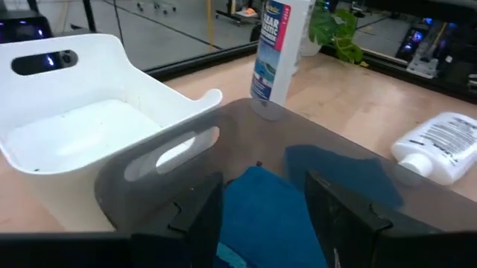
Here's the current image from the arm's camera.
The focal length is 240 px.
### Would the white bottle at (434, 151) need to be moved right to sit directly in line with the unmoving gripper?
No.

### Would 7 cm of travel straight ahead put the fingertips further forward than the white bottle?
No.

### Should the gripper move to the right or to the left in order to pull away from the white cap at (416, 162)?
Left.

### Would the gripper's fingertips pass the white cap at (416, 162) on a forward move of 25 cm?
Yes.

